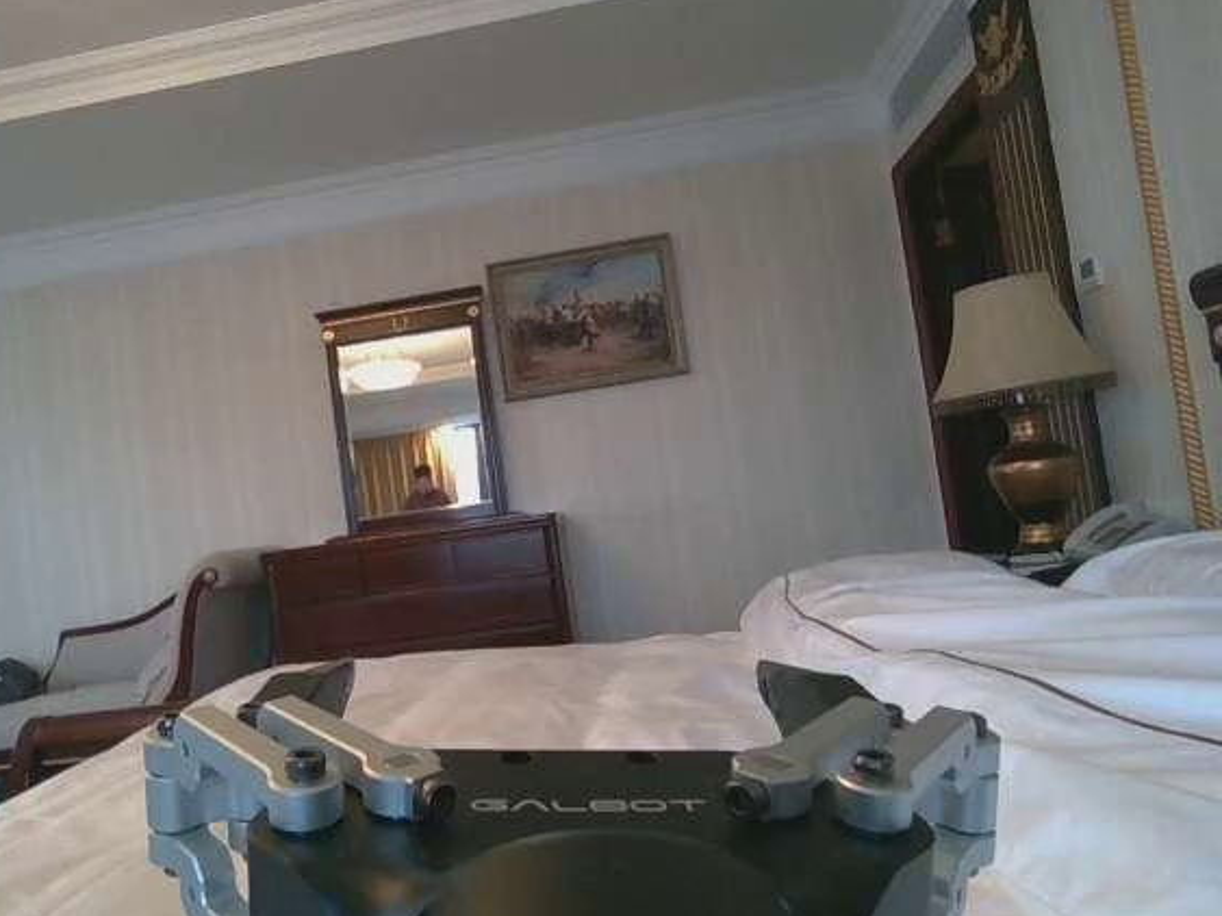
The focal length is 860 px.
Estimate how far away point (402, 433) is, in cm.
356.3
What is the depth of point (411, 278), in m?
3.60
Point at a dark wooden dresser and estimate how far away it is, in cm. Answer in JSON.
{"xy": [415, 582], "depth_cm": 310.0}
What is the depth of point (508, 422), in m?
3.54
